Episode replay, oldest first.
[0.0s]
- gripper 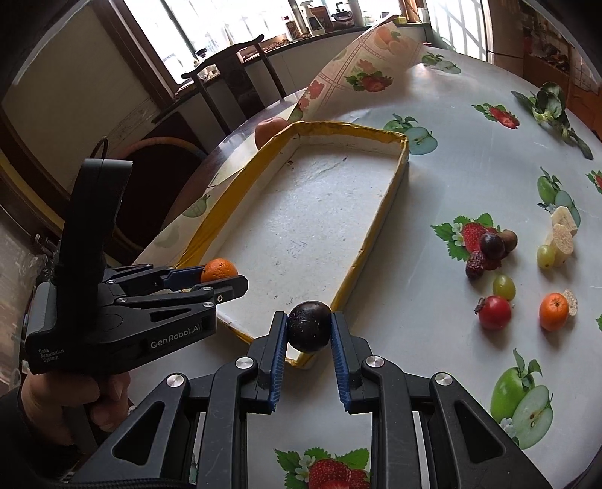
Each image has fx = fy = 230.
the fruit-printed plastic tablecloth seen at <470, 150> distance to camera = 23.8 cm
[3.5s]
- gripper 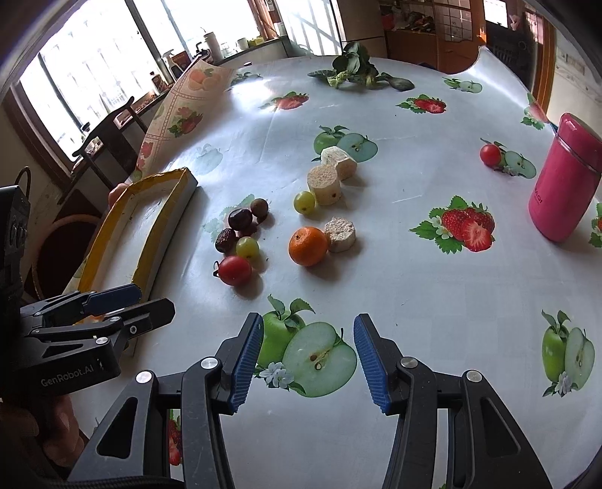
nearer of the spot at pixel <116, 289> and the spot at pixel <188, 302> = the spot at pixel <116, 289>
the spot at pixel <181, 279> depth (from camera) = 25.1 cm
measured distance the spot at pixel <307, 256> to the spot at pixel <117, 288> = 17.3 cm
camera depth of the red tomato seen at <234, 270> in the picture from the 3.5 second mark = 20.9 cm
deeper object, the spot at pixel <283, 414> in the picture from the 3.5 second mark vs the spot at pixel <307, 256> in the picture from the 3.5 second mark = the spot at pixel <307, 256> in the picture from the 3.5 second mark
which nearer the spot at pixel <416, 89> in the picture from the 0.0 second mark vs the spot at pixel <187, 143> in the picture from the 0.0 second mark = the spot at pixel <416, 89> in the picture from the 0.0 second mark
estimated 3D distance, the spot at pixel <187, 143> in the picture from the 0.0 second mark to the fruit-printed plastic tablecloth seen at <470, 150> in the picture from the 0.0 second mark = 129.7 cm
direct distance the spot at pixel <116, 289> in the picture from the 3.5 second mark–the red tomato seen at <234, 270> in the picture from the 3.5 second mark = 11.5 cm
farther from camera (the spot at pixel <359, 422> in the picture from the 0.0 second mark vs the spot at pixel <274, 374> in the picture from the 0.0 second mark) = the spot at pixel <359, 422> in the picture from the 0.0 second mark
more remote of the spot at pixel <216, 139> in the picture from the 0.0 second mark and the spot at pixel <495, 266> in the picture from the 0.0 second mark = the spot at pixel <216, 139> in the picture from the 0.0 second mark
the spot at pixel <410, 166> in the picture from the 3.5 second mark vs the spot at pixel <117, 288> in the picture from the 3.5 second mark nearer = the spot at pixel <117, 288> in the picture from the 3.5 second mark
